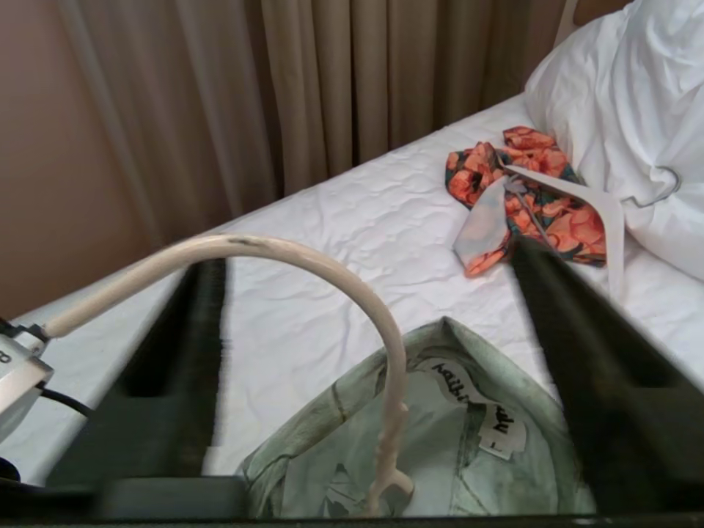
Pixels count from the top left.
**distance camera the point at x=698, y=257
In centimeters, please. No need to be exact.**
77 centimeters

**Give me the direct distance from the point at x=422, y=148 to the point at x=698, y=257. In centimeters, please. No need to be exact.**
63 centimeters

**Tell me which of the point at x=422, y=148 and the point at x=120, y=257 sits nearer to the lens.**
the point at x=422, y=148

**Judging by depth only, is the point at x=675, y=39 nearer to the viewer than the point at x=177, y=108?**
yes

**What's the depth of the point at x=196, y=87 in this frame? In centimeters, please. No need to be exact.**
157 centimeters

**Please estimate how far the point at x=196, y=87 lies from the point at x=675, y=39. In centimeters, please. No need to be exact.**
134 centimeters

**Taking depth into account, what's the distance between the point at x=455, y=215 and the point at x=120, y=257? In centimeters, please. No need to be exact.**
128 centimeters

